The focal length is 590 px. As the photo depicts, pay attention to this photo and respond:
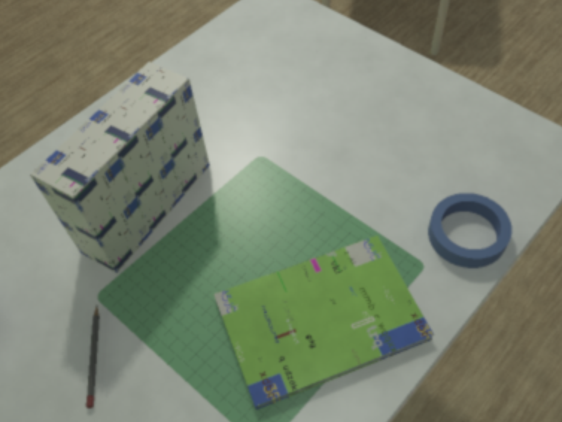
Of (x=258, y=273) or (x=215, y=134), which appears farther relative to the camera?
(x=215, y=134)

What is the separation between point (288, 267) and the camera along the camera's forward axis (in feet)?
2.43

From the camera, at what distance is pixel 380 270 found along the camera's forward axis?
73.1 cm

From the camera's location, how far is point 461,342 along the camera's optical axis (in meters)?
1.44

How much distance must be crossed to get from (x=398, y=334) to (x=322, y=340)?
0.09m

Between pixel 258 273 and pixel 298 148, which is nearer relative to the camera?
pixel 258 273

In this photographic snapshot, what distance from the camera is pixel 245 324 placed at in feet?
2.29

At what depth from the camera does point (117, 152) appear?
0.67 meters

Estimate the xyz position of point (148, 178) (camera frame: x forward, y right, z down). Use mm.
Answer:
(743, -165, -40)

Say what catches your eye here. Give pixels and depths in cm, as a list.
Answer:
- box (125, 166): 69.4 cm
- book (321, 321): 69.4 cm
- pencil (93, 360): 68.8 cm

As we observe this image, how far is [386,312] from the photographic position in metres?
0.70

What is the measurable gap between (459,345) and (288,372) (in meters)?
0.90

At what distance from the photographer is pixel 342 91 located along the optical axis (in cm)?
94.3

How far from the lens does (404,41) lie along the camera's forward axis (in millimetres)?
2113

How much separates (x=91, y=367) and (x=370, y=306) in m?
0.34

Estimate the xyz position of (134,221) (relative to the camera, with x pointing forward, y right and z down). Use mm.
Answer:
(754, -186, 14)

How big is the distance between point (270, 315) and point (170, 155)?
24.3cm
